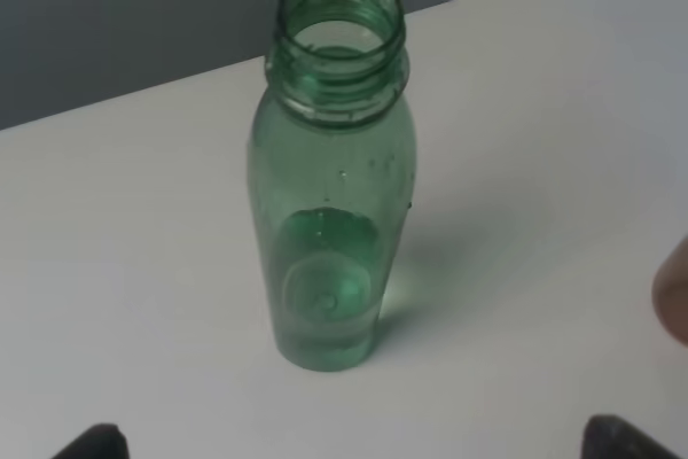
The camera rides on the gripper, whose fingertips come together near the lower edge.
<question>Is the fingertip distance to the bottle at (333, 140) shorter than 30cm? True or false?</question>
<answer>True.</answer>
